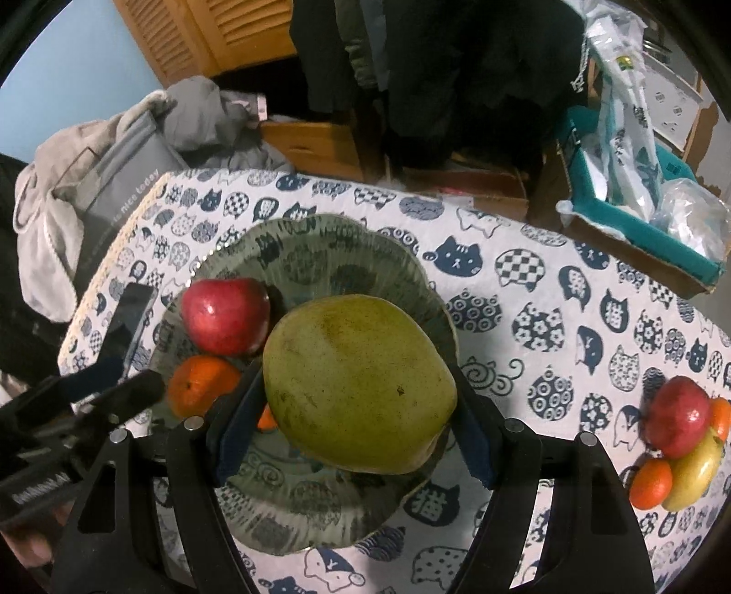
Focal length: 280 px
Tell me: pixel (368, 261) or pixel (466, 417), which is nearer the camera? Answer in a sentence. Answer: Pixel (466, 417) is closest.
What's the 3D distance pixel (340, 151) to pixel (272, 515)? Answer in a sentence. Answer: It comes to 74.8 centimetres.
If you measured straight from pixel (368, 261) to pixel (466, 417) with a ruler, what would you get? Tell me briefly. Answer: Looks like 17.1 centimetres.
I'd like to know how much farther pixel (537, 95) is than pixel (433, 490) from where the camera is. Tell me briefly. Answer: 14.0 centimetres behind.
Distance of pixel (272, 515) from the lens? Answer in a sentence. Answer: That's 16.4 centimetres.
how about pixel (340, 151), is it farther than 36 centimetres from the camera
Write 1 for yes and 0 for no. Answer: 1
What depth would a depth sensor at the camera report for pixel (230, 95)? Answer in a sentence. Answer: The camera is 63.0 centimetres from pixel (230, 95).
